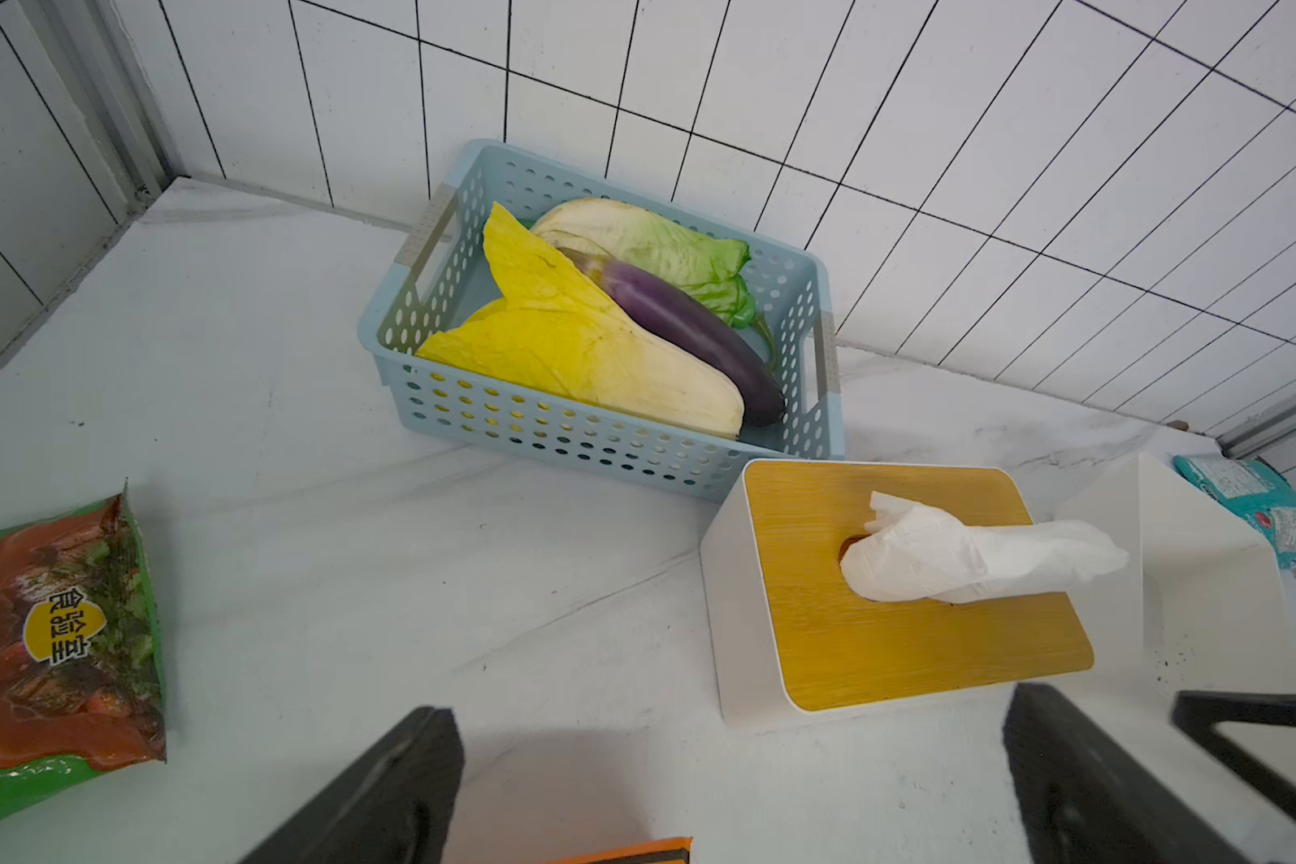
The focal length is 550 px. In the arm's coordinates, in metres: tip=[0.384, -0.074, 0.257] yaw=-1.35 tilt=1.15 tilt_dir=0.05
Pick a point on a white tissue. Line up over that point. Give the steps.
White tissue: at (921, 556)
Where the gripper would land: (538, 815)
Error right in the image ≈ 0.150 m
Error up in the image ≈ 0.092 m
Image right, in the arm's axes = (cos(yaw), sin(yaw)) = (cos(-1.35), sin(-1.35)) = (0.219, -0.976)
Image up, in the arm's axes = (-sin(yaw), cos(yaw)) = (0.976, 0.219)
Move = error right × image right + error up × image up = 0.150 × (0.219, -0.976) + 0.092 × (0.976, 0.219) = (0.123, -0.126) m
New position = tip + move = (0.384, -0.074) + (0.123, -0.126) = (0.507, -0.200) m
Distance to move = √(0.123² + (-0.126)²) = 0.176 m
Lined up before moving (within 0.02 m)? 0.176 ≥ 0.02, so no
